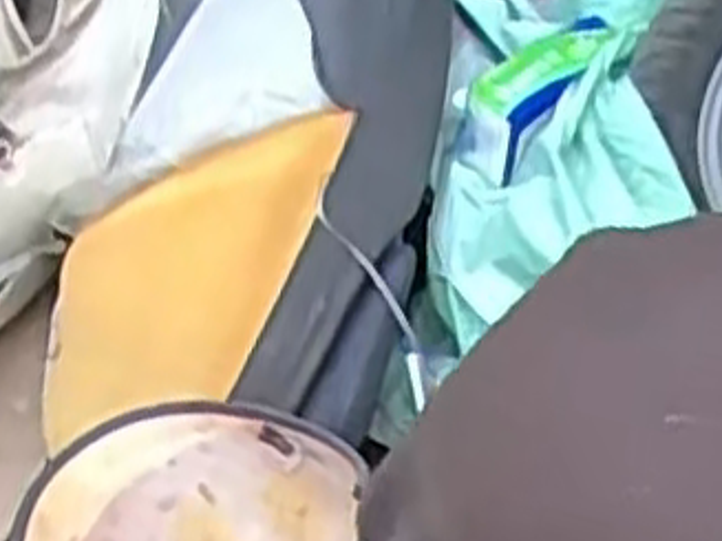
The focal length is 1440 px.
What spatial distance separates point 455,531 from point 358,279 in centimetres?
52.2

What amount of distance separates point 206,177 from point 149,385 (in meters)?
0.16

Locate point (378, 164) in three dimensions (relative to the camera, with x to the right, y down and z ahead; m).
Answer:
(0.013, -0.078, 1.075)

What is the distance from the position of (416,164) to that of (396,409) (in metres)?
0.19

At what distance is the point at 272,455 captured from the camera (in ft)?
3.19

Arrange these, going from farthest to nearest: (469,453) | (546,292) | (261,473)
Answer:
(261,473)
(546,292)
(469,453)

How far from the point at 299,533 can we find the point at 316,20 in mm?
374

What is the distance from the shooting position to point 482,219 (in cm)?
107.1

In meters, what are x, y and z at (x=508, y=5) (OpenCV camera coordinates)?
(0.124, -0.221, 1.212)

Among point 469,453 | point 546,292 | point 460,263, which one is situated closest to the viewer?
point 469,453

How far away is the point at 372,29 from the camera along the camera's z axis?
1.07 m

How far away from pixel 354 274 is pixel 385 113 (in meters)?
0.13

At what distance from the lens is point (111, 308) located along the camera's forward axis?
3.608 feet

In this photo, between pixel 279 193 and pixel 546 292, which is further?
pixel 279 193

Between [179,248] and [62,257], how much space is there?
0.15 m

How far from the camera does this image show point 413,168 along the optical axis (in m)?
1.10

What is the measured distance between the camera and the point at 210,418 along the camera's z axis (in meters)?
0.98

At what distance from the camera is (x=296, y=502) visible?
3.243ft

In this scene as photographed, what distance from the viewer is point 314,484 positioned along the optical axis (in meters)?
0.97

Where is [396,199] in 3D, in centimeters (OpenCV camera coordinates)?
(2.7, -5.3, 108.1)

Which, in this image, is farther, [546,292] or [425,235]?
[425,235]

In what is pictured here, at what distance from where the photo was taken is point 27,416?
1.21 meters
